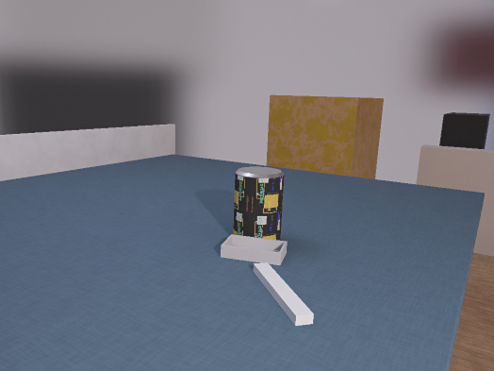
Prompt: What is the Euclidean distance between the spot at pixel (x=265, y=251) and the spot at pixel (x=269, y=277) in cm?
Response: 6.8

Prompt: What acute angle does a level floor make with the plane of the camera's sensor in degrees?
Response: 78

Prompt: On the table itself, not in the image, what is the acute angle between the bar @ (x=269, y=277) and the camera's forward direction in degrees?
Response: 18

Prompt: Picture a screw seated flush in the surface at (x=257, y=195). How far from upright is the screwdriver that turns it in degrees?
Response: 90

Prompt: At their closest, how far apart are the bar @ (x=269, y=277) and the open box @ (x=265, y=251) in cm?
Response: 2.2

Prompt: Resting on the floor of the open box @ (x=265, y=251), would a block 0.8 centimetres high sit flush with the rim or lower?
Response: yep

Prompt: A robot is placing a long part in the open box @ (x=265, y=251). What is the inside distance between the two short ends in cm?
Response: 7.8

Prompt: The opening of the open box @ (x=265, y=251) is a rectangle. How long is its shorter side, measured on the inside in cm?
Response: 4.5

